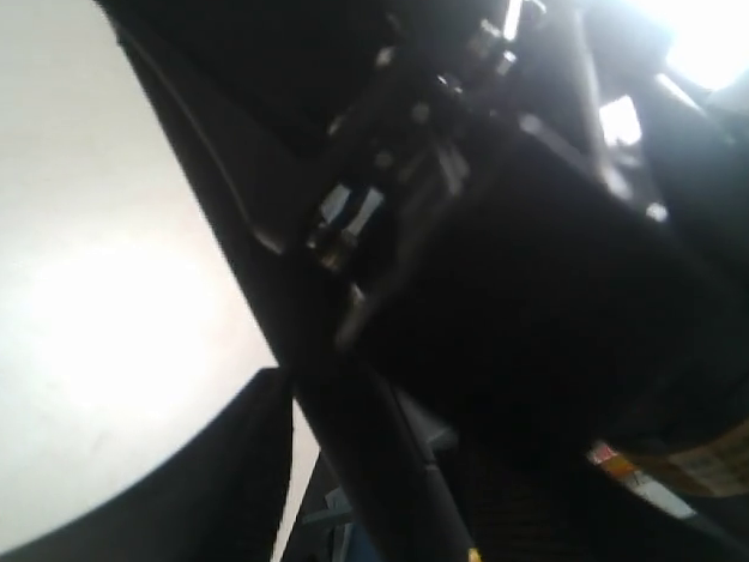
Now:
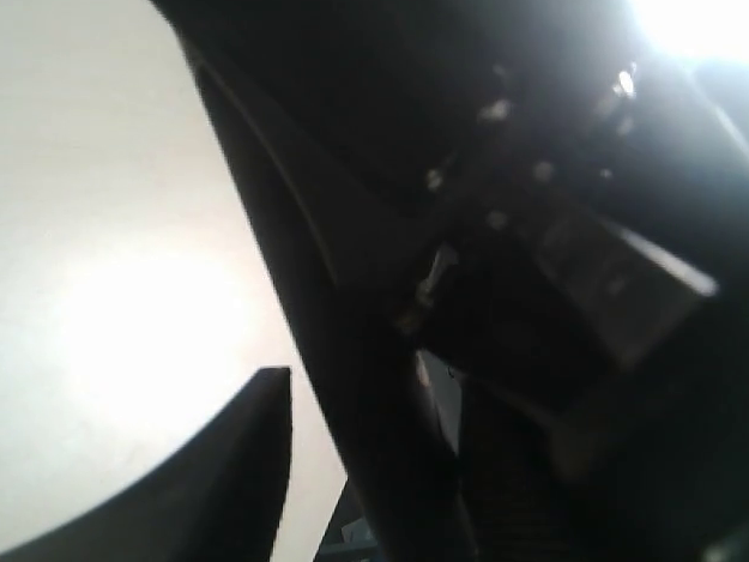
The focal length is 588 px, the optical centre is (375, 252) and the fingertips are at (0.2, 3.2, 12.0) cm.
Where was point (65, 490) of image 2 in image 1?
[35, 482]
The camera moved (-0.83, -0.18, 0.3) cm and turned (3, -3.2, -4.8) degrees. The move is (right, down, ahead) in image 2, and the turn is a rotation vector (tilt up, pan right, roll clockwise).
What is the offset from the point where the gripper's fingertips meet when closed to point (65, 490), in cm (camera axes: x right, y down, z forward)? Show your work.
In image 1: (35, 482)
Lens distortion: small, but the parallax is too slight for a reliable depth
Estimated depth ≈ 30.4 cm
Right of the camera ≈ -15.8 cm
Down from the camera ≈ 12.1 cm
Offset = (right, down, depth) - fingertips = (-15.8, 12.1, 30.4) - (0.2, 3.2, 12.0) = (-16.0, 8.9, 18.4) cm
If I closed now, would that point be between the fingertips? no
